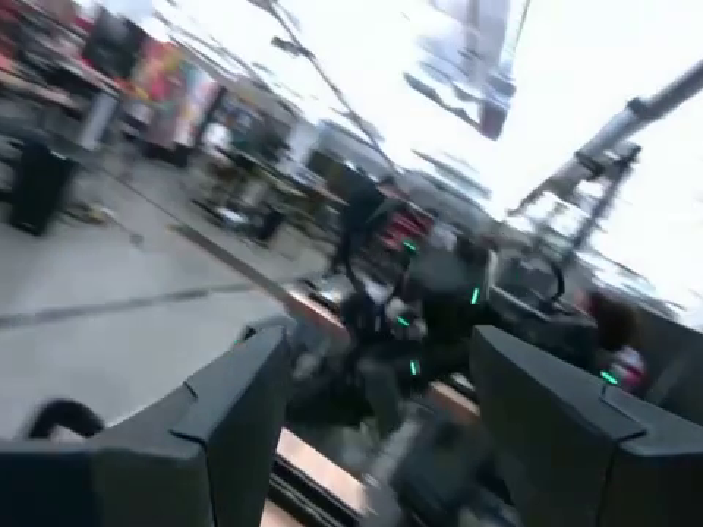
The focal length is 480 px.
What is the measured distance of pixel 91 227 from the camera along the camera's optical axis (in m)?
3.69

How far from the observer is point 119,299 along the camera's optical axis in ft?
9.50

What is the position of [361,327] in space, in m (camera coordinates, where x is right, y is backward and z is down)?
(0.008, -0.429, 0.057)

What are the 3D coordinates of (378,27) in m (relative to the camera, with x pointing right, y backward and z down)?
(0.266, -4.741, -2.364)

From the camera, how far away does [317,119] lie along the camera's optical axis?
518.0 centimetres

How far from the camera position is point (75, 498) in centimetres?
3.4

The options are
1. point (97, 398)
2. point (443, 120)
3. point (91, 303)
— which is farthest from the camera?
point (443, 120)

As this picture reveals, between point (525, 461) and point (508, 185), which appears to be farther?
point (508, 185)

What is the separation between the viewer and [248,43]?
5.09 m

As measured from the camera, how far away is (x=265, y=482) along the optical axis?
0.276 ft

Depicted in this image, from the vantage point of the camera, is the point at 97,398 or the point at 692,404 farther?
the point at 692,404

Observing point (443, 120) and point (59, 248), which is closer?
point (59, 248)

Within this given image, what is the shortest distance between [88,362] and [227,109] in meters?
3.84

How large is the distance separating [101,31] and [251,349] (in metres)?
4.31

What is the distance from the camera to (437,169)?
197.88 inches

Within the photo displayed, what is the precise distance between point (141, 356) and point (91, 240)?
1445 millimetres

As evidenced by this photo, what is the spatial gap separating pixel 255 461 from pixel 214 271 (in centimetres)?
439.8

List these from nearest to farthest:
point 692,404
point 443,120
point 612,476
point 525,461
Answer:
point 612,476 → point 525,461 → point 692,404 → point 443,120

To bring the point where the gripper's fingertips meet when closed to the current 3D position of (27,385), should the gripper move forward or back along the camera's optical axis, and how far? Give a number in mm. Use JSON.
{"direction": "forward", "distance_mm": 1710}

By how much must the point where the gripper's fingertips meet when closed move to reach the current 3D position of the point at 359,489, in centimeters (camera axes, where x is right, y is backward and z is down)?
(0.4, -64.6, 34.3)

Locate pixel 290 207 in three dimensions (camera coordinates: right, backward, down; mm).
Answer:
(-707, -5473, -650)

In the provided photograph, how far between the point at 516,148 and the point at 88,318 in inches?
164.23

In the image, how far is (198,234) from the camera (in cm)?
495.9

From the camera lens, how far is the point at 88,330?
2.41m

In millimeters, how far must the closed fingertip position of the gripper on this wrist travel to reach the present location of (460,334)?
330

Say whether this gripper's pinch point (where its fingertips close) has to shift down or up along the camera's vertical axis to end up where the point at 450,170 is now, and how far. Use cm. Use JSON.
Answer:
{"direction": "up", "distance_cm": 99.5}

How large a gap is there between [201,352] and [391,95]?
336.5 centimetres
